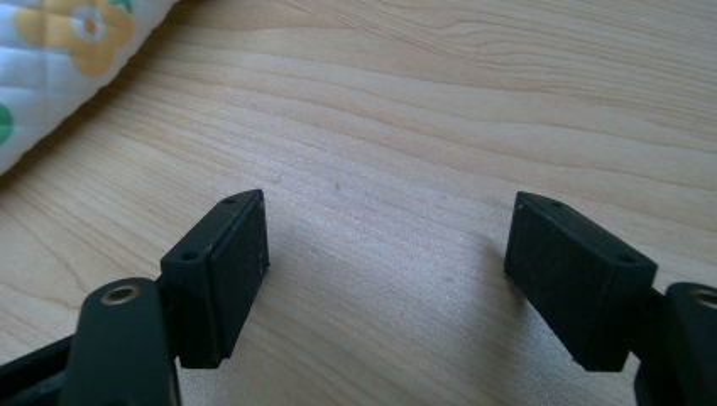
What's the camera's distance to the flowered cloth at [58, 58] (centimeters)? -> 11.2
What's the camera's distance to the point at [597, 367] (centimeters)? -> 6.3
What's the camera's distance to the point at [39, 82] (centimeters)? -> 11.1
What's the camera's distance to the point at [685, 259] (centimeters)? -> 10.6
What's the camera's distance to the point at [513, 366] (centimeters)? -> 9.3
